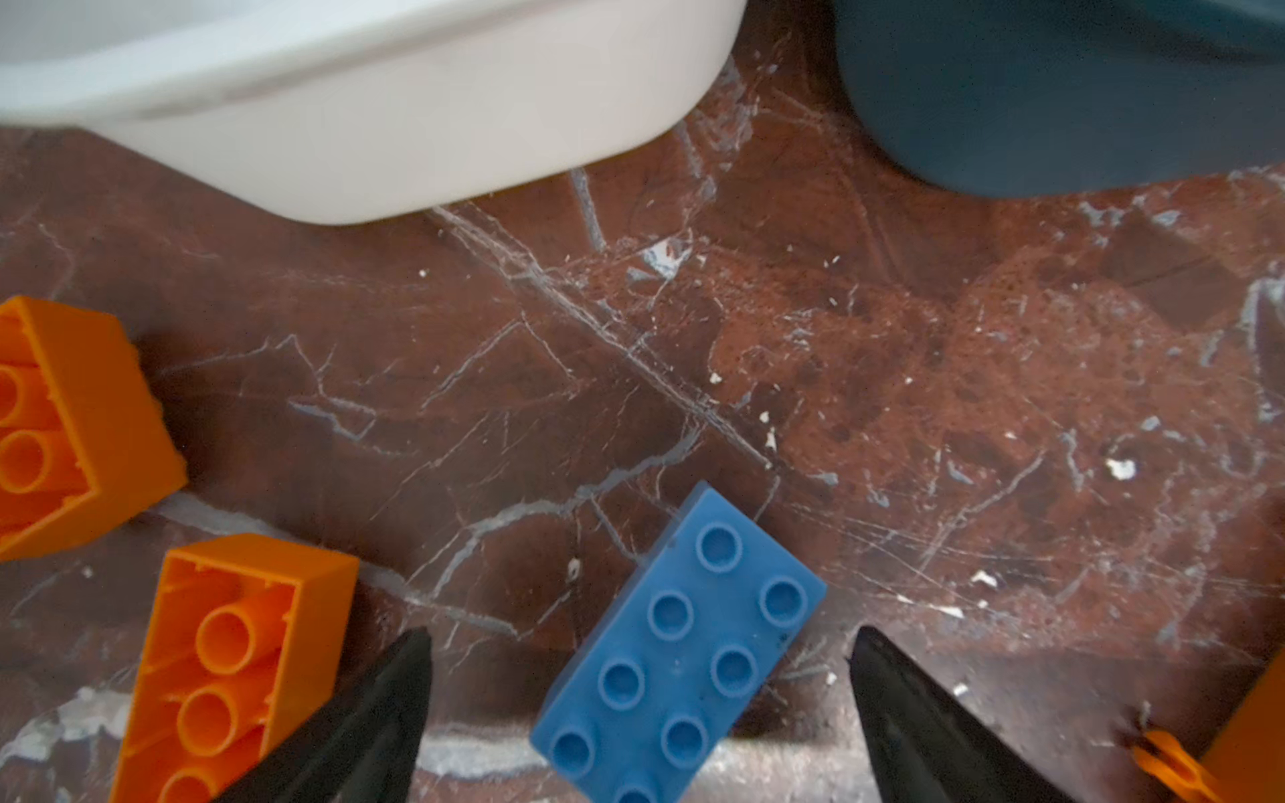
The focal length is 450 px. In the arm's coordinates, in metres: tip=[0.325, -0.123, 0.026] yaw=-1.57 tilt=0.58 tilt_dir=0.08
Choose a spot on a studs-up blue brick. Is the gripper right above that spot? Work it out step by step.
Studs-up blue brick: at (678, 653)
Where the gripper would land: (636, 660)
Gap right in the image ≈ 0.009 m
Gap up in the image ≈ 0.001 m
Image right, in the arm's axes = (cos(yaw), sin(yaw)) = (cos(-1.57), sin(-1.57)) = (0.001, -1.000)
Image up, in the arm's axes = (-sin(yaw), cos(yaw)) = (1.000, 0.001)
Move = gap right · image right + gap up · image up = 0.009 · (0.001, -1.000) + 0.001 · (1.000, 0.001) = (0.001, -0.009) m
Target = tip + move = (0.325, -0.123) + (0.001, -0.009) = (0.326, -0.132) m
Distance to move = √(0.001² + (-0.009)²) = 0.009 m
Lined up (within 0.02 m)? 0.009 < 0.02, so yes
